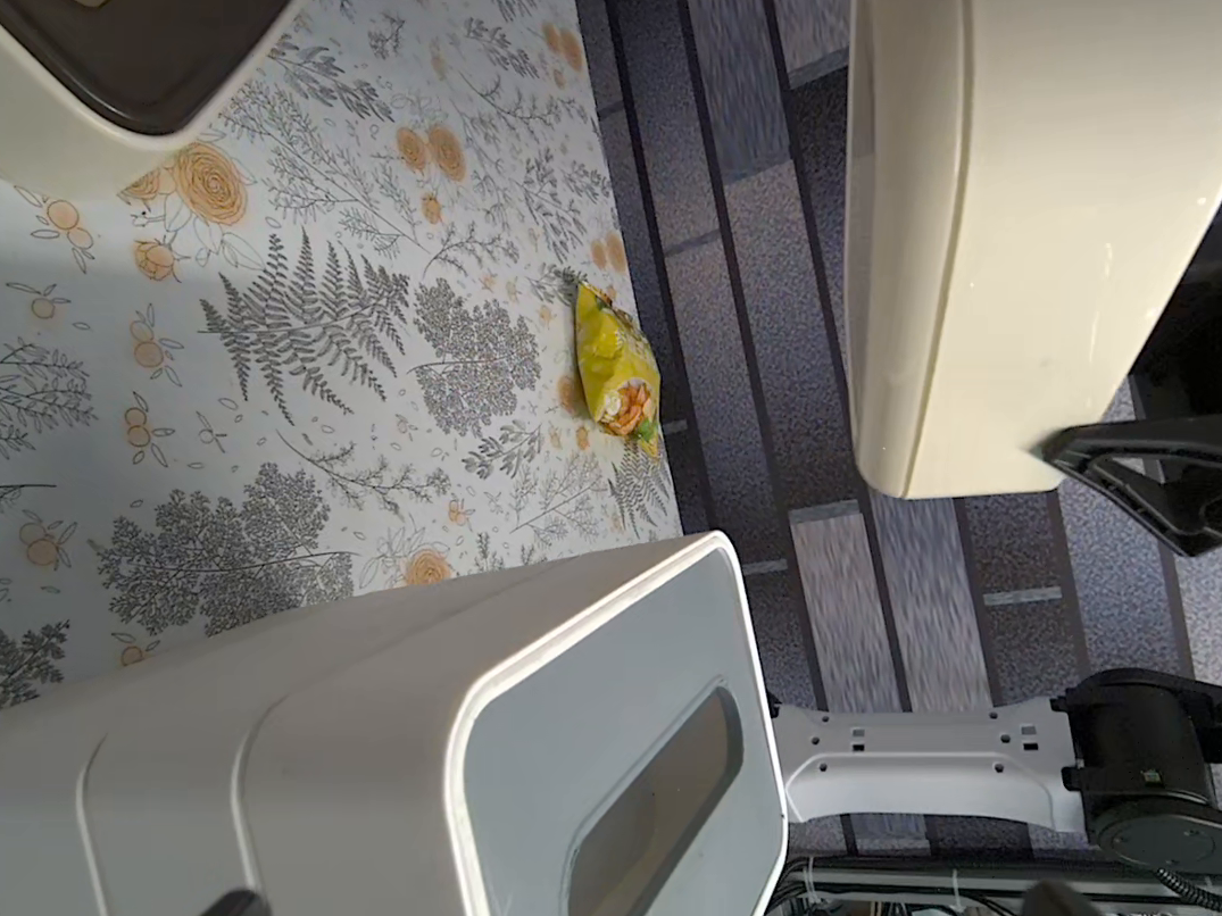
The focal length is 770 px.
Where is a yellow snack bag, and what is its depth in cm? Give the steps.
Position in the image: (620, 377)
Endpoints: (609, 296), (627, 437)
Size in pixels = √((627 − 609)² + (437 − 296)²) = 142 px
True size ≈ 12.0 cm
Distance from the camera = focal length × true size ÷ size in pixels = 770 × 12.0 ÷ 142 = 65.1 cm
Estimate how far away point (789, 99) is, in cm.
80.5
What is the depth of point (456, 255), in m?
0.563
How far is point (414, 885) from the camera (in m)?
0.145
